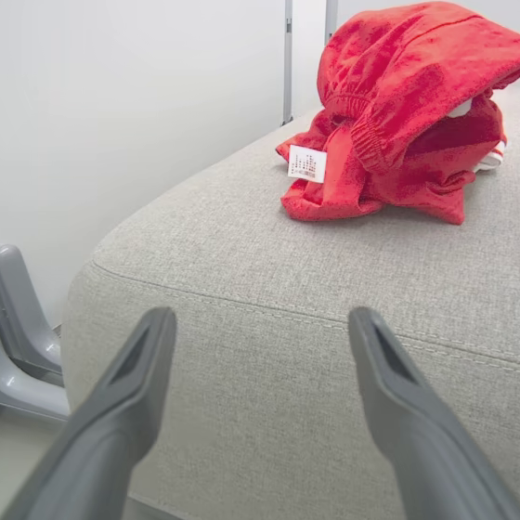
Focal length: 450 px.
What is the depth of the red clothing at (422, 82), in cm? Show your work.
Real size ≈ 15.1 cm
Edge pixels: (360, 216), (459, 6)
Size in pixels = sqrt((459 - 360)^2 + (216 - 6)^2) = 232 px
Distance from the camera = focal length * real size / size in pixels = 450 * 15.1 / 232 = 29.3 cm
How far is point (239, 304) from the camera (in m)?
0.30
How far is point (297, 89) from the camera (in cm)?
144.7
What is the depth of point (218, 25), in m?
0.99
